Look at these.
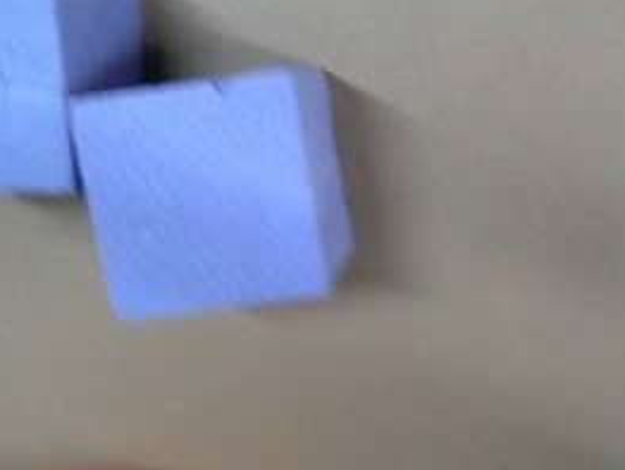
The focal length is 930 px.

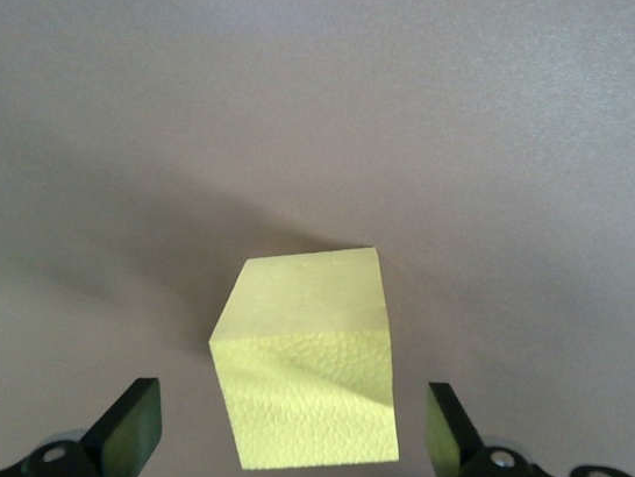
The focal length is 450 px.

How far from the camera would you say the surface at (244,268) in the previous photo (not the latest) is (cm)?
25.0 cm.
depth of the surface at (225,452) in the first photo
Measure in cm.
32.8 cm.
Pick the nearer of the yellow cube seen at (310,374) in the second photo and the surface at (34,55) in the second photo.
The yellow cube seen at (310,374) in the second photo.
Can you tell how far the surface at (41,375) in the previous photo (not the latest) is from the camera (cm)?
33.4 cm.
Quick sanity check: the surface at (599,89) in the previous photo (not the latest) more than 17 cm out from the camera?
Yes.
